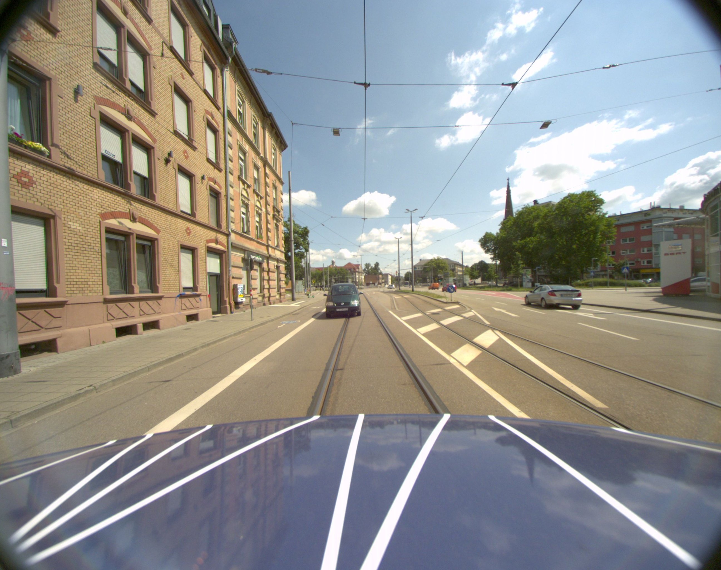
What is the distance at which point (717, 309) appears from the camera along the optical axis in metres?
11.9

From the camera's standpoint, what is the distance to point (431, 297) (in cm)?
2628

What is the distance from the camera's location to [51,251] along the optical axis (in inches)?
239

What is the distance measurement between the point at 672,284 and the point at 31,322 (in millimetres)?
37224

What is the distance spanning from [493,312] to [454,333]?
6962mm

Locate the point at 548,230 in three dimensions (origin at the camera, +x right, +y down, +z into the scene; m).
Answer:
(38.48, -11.83, 52.28)

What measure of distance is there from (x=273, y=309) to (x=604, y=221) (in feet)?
196

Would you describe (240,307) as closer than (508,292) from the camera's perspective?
Yes

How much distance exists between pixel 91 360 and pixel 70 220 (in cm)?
363

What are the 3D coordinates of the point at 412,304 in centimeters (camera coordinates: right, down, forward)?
(377, 126, 1872)

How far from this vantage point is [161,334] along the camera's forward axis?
8.95 meters

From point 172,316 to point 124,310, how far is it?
82.2 inches

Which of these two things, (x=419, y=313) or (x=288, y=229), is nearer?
(x=419, y=313)

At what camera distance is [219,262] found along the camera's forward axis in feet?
45.3

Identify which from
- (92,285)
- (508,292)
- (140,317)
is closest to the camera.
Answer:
(92,285)

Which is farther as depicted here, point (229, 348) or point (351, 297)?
point (351, 297)

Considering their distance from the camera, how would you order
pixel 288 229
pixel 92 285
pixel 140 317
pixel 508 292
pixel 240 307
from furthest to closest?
1. pixel 508 292
2. pixel 288 229
3. pixel 240 307
4. pixel 140 317
5. pixel 92 285

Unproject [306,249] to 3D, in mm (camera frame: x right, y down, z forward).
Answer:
(-7754, -5401, 35406)

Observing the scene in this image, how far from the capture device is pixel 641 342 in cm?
657

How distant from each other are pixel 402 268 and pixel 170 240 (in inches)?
2351

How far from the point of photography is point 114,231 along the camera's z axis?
757 centimetres

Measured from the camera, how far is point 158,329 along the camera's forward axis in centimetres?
909

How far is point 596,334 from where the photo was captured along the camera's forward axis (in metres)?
7.51
